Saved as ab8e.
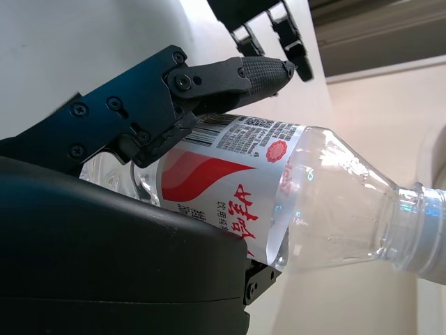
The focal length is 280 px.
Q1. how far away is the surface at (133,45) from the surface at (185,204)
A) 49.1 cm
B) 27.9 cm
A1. B)

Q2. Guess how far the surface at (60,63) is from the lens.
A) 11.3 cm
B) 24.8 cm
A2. B)

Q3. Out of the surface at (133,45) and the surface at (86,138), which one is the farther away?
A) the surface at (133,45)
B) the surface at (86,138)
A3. A)

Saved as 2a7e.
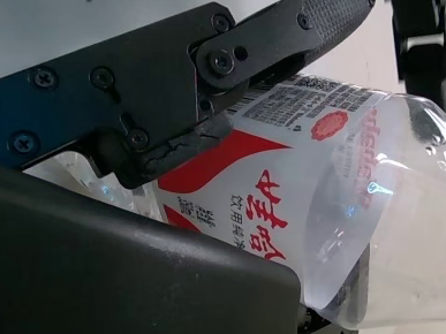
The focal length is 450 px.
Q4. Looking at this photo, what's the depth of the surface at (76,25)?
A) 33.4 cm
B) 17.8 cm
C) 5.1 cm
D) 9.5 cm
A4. B)

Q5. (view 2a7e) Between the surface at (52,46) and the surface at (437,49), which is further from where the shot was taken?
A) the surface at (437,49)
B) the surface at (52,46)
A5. A)

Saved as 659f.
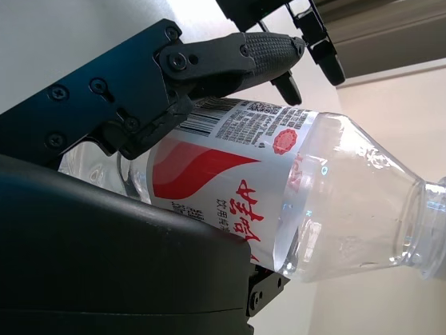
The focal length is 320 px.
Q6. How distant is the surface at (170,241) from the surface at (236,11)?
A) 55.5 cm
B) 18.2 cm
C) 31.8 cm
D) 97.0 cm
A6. C)

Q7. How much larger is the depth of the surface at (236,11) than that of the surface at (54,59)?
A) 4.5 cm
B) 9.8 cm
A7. B)

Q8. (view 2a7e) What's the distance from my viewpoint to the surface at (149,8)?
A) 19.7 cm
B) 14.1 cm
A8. A)

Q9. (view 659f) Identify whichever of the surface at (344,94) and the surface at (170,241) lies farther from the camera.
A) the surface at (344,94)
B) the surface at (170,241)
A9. A)

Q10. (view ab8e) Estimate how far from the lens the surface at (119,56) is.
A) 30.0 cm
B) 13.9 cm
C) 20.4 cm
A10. A)

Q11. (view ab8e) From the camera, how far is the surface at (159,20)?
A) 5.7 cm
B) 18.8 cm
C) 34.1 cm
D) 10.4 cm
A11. C)

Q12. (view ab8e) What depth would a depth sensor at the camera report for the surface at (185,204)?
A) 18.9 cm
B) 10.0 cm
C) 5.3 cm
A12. B)

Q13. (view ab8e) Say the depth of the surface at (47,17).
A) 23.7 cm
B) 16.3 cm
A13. A)

